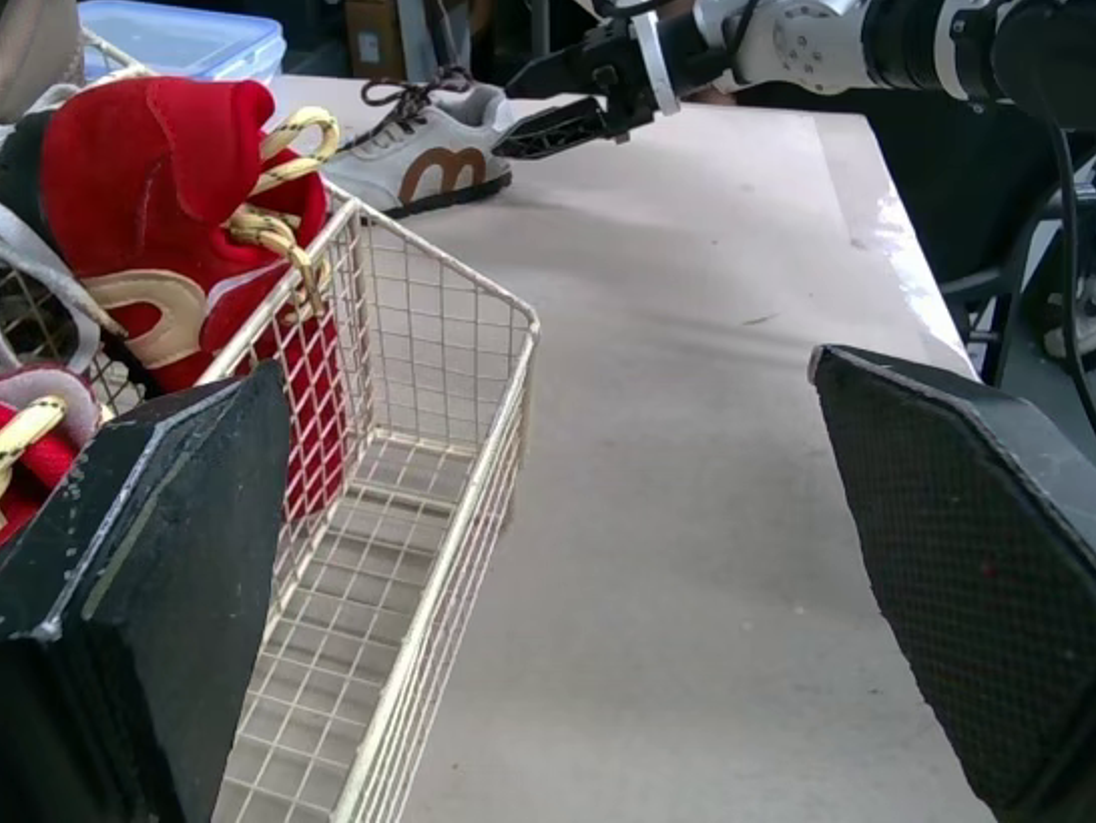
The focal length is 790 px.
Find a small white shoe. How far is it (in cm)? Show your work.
Location: (428, 159)
Endpoints: (413, 85), (427, 208)
Size in pixels = √((427 - 413)² + (208 - 85)²) = 124 px
Actual size ≈ 7.8 cm
Distance from the camera = focal length · actual size / size in pixels = 790 · 7.8 / 124 = 49.7 cm
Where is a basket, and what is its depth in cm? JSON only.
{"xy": [378, 573], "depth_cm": 30.2}
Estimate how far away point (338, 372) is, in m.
0.292
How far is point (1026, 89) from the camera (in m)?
0.306
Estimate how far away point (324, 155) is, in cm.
23.1
